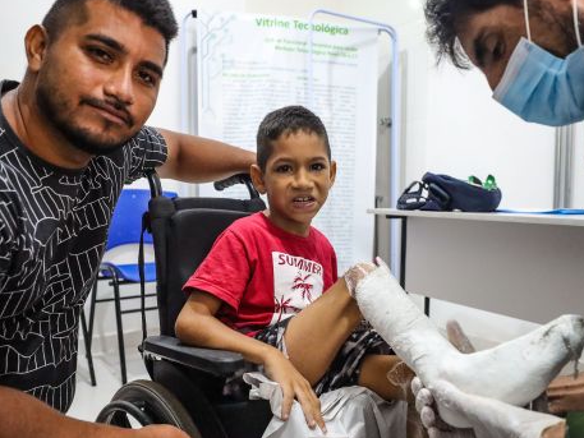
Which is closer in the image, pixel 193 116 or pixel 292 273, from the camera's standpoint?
pixel 292 273

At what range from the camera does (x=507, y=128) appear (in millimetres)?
2666

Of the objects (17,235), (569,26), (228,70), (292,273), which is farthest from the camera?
(228,70)

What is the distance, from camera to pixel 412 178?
335 centimetres

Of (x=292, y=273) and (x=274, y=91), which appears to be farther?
(x=274, y=91)

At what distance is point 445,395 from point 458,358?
0.32ft

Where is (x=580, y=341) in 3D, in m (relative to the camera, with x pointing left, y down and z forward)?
(-0.41, 0.17, 0.73)

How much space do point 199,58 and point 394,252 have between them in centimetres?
164

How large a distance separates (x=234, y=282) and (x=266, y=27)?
7.17 ft

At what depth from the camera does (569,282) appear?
193 centimetres

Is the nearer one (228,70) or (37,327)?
(37,327)

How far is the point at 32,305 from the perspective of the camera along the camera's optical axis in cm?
95

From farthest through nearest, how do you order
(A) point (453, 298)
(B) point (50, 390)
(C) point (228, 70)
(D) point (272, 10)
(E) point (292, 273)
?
(D) point (272, 10), (C) point (228, 70), (A) point (453, 298), (E) point (292, 273), (B) point (50, 390)

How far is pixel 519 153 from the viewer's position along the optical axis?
2.62m

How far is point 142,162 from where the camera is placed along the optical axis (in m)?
1.34

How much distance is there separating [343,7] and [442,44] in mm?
3216

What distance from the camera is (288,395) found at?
937 mm

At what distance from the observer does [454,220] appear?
7.72 feet

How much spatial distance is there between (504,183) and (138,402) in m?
2.22

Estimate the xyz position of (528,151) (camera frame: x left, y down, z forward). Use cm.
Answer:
(-117, -33, 257)

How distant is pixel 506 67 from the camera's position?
79 centimetres

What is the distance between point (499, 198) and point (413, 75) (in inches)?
52.2

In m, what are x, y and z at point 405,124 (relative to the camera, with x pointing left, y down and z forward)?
(-0.73, -0.60, 3.38)
